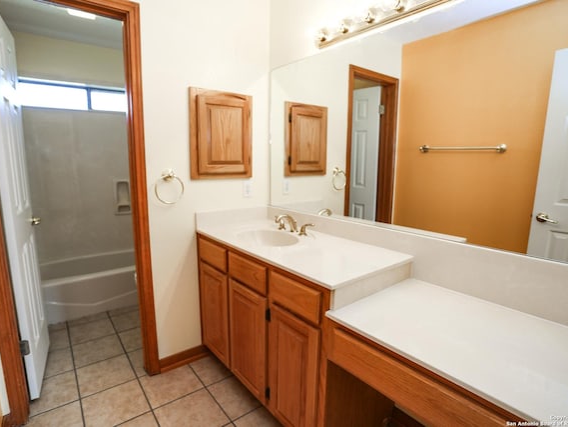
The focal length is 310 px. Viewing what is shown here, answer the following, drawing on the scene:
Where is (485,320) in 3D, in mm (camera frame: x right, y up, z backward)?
(675, -358, -1056)

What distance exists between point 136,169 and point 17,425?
1410 mm

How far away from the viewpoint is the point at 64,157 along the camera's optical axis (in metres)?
2.89

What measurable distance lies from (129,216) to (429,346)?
10.6 feet

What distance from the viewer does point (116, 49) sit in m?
2.96

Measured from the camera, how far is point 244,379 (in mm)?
1643

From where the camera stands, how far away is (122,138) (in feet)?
10.4

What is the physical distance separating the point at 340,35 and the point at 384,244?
45.0 inches

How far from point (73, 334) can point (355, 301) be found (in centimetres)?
227

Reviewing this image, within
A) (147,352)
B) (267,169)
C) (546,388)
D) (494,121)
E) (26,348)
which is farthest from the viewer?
(267,169)

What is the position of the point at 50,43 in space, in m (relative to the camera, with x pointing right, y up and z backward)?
(-2.06, 1.50, -2.63)

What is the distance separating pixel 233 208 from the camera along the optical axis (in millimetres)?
2107

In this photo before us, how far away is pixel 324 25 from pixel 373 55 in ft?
1.32

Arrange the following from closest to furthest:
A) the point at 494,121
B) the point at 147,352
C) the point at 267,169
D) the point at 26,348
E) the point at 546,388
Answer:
the point at 546,388 < the point at 494,121 < the point at 26,348 < the point at 147,352 < the point at 267,169

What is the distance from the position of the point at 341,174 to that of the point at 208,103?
0.93m

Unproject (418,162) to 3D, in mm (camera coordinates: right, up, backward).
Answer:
(628, 238, -1460)

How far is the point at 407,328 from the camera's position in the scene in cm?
98

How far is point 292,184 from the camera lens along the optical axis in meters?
2.14

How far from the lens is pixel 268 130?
219 centimetres

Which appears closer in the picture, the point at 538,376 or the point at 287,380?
the point at 538,376

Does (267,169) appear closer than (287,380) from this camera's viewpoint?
No

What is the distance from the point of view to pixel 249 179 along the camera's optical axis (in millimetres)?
2160
